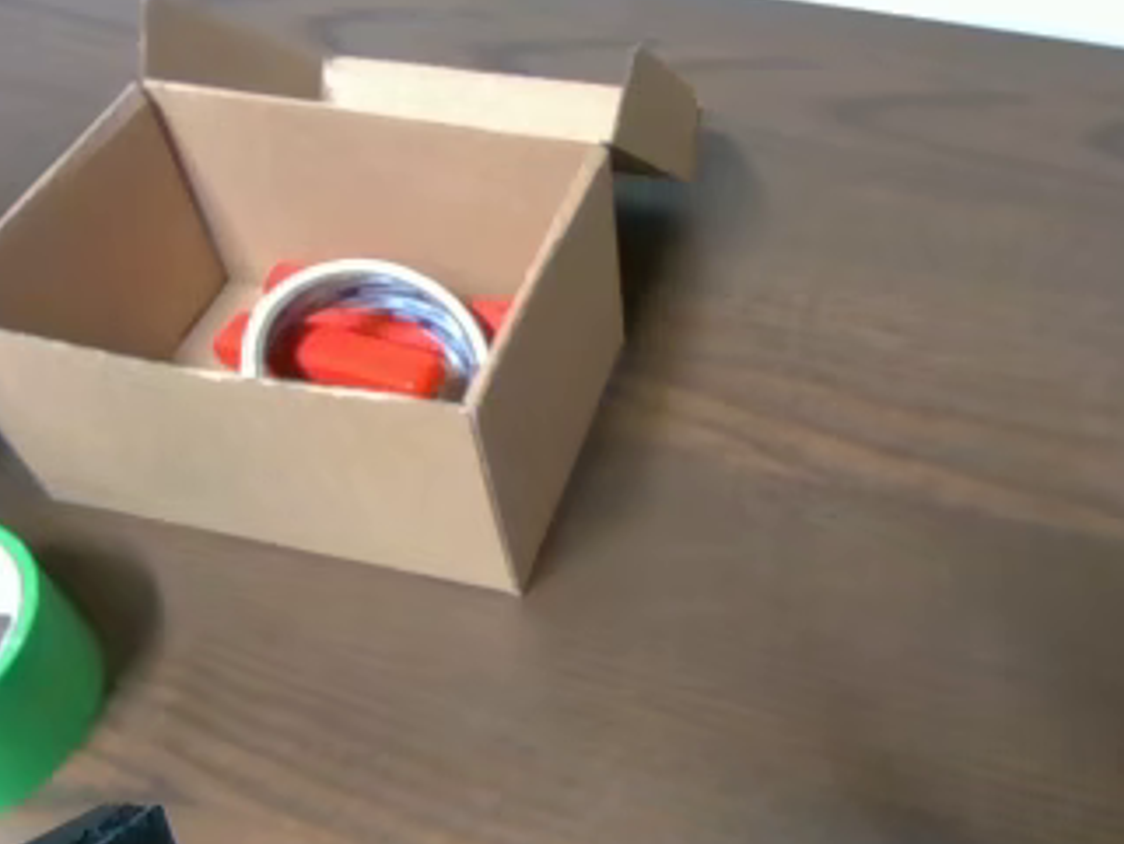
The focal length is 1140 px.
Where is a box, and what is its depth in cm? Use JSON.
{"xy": [271, 155], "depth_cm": 43.8}
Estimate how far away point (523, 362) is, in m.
0.373
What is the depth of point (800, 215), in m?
0.538
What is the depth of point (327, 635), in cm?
39.5
